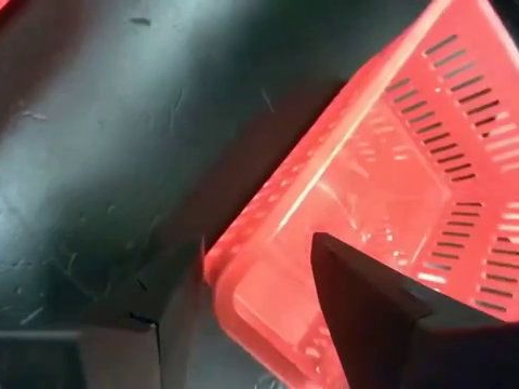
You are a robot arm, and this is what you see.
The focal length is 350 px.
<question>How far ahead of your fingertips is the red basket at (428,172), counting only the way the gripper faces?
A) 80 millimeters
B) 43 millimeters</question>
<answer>A) 80 millimeters</answer>
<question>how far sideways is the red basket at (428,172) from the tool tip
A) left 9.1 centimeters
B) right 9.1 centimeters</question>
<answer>B) right 9.1 centimeters</answer>
